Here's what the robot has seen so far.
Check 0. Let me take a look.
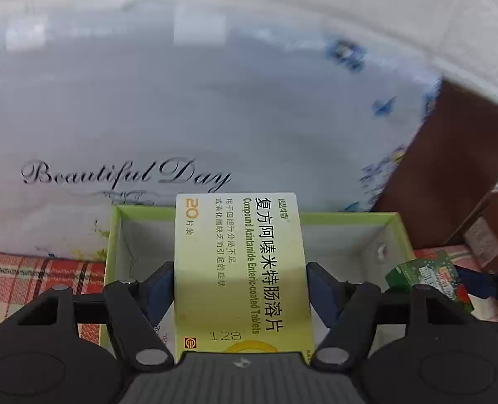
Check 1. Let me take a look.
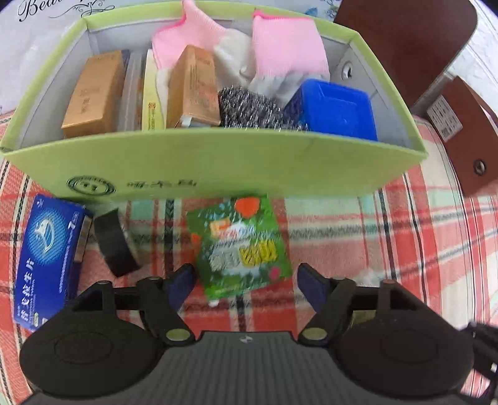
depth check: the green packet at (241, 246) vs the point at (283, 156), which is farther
the green packet at (241, 246)
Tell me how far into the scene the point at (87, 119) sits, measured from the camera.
10.8 cm
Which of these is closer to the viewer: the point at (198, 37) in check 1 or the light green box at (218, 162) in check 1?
the light green box at (218, 162) in check 1
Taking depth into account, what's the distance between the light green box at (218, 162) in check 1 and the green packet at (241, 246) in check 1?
5.8 cm
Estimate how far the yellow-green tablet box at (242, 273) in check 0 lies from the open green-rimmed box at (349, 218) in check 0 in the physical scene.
18.4 cm
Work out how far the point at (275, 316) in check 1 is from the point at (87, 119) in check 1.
18.5 cm
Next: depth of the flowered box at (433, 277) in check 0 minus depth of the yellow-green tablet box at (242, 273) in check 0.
5.6 cm
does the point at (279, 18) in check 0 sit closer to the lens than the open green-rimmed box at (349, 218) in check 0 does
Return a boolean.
true
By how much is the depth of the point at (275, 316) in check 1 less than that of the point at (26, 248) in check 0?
11.7 cm
